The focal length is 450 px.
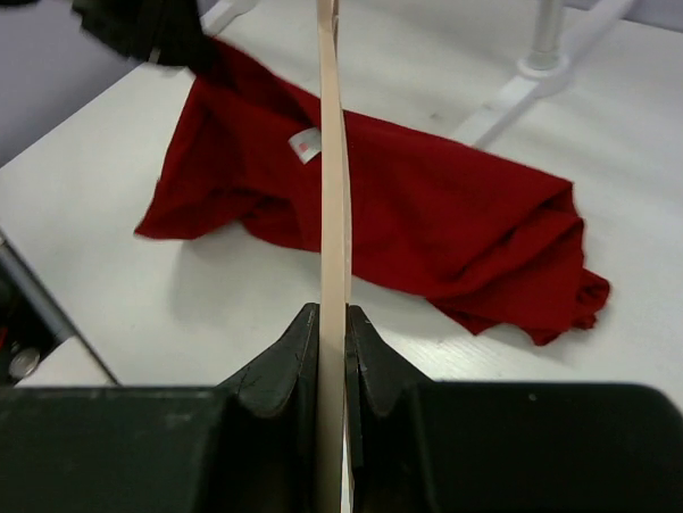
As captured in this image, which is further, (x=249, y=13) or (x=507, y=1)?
(x=249, y=13)

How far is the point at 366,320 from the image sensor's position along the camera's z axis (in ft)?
0.409

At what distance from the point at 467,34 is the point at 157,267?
0.495m

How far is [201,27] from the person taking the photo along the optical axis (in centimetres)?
32.6

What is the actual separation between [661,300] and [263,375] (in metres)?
0.397

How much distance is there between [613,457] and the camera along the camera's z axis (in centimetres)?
3.0

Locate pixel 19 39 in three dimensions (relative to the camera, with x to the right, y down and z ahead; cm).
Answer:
(-44.5, -30.1, 59.9)

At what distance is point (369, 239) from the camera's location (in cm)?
40.3

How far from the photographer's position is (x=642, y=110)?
1.561 feet

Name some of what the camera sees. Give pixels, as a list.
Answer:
- hanger (331, 150)

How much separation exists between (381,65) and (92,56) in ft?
1.485

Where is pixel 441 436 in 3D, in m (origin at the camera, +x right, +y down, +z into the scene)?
(0.008, 0.013, 0.034)

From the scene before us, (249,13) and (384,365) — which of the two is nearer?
(384,365)

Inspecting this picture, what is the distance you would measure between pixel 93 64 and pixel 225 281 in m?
0.485

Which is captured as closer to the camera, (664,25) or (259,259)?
(259,259)

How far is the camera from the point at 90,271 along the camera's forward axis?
1.629 ft

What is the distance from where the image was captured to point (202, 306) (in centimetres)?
44.5

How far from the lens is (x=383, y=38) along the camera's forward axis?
62.4 cm
